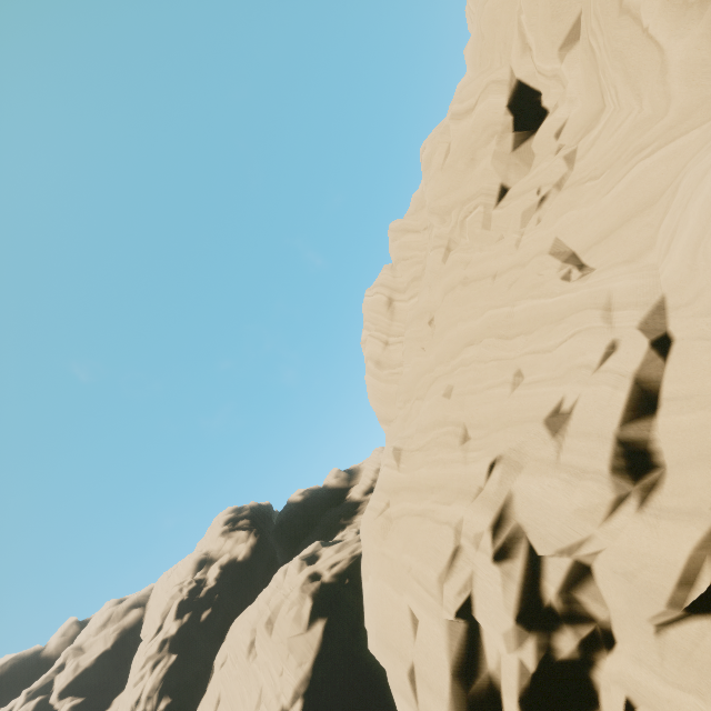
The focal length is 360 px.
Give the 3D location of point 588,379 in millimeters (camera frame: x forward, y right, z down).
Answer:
(9258, 6061, 622)

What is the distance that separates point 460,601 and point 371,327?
61.6ft

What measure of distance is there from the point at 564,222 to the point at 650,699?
13612mm

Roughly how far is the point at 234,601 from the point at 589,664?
226ft

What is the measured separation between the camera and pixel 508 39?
48.6 ft

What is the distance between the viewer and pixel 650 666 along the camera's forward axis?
7.54 m

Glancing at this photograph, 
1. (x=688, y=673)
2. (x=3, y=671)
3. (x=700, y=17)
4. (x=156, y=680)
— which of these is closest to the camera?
(x=688, y=673)

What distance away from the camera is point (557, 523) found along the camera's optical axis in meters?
8.42

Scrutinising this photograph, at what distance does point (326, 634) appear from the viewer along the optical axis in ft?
141

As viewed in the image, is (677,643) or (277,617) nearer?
(677,643)

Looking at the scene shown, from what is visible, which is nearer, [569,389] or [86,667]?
[569,389]

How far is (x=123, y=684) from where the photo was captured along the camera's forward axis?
198 feet

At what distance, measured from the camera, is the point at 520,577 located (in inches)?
346

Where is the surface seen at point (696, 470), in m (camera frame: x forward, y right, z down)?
(7.22, 6.91, 2.33)

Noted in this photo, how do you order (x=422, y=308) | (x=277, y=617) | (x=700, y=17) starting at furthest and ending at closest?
(x=277, y=617) > (x=422, y=308) > (x=700, y=17)

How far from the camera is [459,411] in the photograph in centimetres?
1246

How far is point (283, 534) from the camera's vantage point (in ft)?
259

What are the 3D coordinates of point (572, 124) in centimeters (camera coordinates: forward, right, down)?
(1404, 858, -910)

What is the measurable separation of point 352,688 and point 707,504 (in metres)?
49.7

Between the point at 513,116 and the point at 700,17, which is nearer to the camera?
the point at 700,17

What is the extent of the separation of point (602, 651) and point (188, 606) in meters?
72.6

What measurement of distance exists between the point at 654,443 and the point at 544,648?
567cm

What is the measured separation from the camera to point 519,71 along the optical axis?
1498cm
